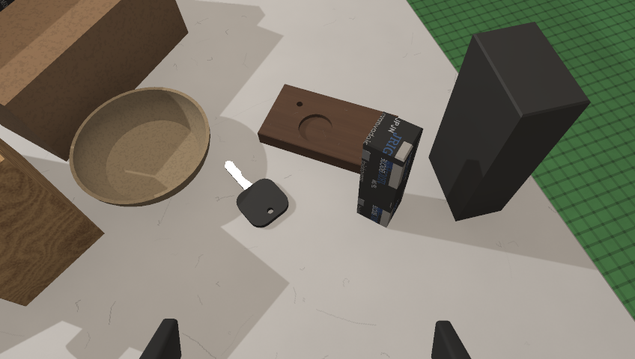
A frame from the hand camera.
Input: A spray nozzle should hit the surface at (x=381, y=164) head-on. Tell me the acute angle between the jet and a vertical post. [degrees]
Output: 90
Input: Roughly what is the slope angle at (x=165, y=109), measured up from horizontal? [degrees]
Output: 56
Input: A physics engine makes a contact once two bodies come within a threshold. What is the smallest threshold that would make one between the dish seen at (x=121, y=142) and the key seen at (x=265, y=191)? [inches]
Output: 0.5
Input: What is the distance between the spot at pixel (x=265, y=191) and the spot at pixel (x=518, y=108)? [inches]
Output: 6.0
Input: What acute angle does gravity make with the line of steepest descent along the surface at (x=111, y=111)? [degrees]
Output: 20
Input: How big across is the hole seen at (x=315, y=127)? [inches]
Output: 0.9
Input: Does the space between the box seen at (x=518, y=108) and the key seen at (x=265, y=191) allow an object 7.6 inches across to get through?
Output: no
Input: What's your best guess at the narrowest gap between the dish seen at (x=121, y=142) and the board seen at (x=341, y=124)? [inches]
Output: 1.2
